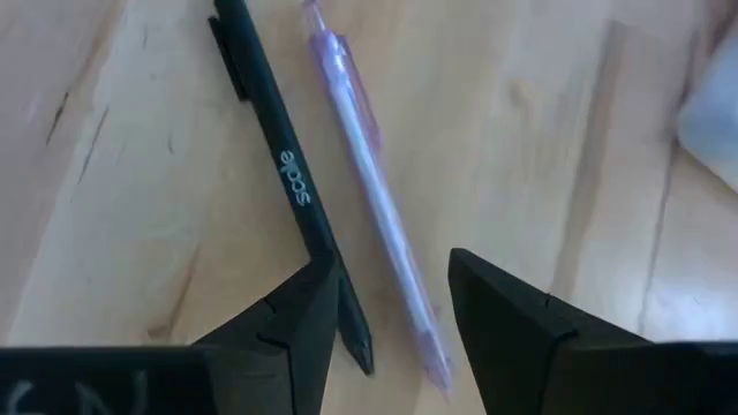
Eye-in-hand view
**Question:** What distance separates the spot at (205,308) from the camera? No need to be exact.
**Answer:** 13 centimeters

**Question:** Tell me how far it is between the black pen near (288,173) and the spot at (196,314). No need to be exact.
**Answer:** 6 centimeters

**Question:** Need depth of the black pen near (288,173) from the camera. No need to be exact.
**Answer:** 12 centimeters

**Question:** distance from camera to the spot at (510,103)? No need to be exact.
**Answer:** 15 centimeters

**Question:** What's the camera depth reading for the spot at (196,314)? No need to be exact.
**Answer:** 13 centimeters

